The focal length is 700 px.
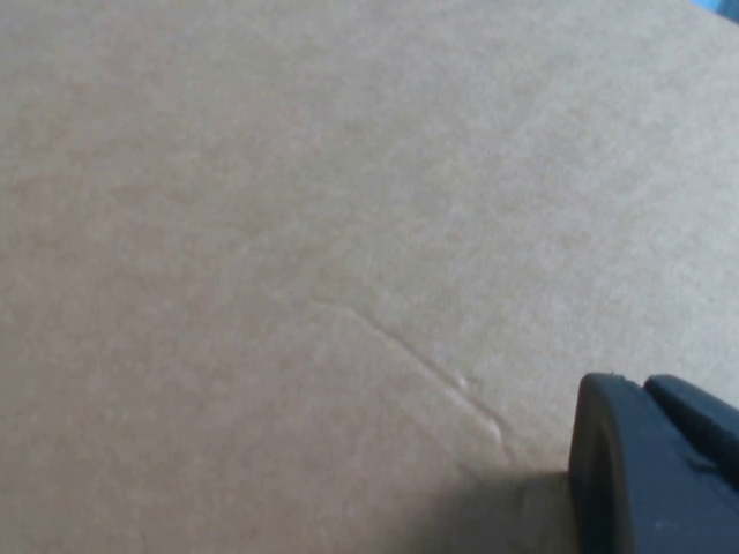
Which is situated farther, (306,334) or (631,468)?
(306,334)

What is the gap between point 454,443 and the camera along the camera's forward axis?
0.121 m

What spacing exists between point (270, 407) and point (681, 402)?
0.216ft

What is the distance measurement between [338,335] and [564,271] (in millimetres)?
49

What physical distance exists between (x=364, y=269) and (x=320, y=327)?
1.6 centimetres

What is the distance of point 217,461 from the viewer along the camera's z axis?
0.116 metres

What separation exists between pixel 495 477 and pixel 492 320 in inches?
1.23

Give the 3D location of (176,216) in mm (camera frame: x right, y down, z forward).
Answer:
(-38, -14, 143)

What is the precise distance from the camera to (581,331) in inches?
5.35

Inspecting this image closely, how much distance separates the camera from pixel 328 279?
13.8cm

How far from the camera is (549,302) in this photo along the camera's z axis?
13.9 cm

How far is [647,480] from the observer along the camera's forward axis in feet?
0.278

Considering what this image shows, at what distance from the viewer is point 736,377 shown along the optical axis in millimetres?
133

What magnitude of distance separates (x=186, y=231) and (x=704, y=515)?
0.104m

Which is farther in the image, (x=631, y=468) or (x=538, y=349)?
(x=538, y=349)

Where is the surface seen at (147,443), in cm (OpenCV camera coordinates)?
(-3.6, 2.6, 11.7)

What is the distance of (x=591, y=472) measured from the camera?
0.107m

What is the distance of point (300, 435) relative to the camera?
4.70 inches

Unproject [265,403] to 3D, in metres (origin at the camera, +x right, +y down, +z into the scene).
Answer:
(-0.017, 0.020, 0.122)

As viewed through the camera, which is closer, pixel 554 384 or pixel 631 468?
pixel 631 468
